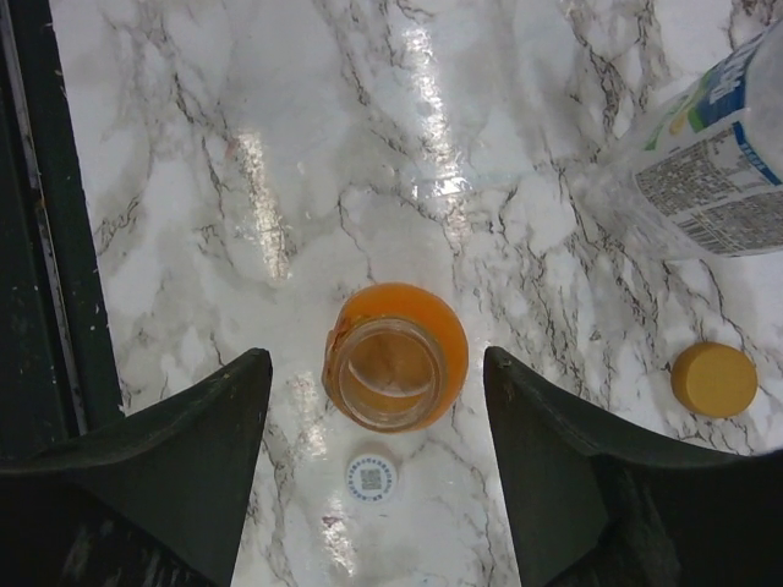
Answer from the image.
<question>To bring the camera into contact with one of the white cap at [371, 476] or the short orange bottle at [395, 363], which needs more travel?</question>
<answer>the white cap</answer>
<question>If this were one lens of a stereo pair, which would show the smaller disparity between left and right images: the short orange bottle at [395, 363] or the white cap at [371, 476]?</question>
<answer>the white cap</answer>
